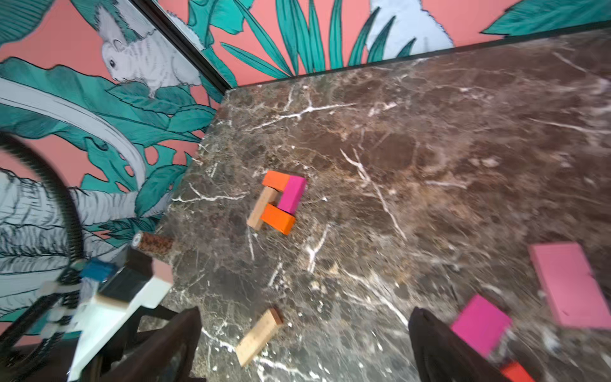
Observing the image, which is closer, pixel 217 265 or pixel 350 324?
pixel 350 324

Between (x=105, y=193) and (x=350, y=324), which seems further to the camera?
(x=105, y=193)

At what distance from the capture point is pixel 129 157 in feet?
1.792

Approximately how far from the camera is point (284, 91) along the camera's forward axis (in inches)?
20.12

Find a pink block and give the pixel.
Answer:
[568, 284]

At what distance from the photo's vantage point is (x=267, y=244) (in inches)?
14.39

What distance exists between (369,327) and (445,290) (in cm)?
9.0

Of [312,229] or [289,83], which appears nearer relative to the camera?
[312,229]

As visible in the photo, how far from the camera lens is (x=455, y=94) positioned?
11.79 inches

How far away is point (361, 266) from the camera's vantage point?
0.907 ft

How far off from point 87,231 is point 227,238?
371 millimetres

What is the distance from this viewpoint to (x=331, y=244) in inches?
12.14

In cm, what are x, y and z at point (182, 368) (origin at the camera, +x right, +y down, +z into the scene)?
(-4.6, 6.2, 8.2)

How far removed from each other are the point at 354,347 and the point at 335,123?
12.65 inches

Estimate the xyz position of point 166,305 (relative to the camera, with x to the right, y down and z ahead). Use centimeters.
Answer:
(-27.9, 20.7, 43.7)

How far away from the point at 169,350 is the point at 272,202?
320mm

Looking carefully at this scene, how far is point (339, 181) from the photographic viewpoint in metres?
0.341

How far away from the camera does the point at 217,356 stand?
1.095 feet
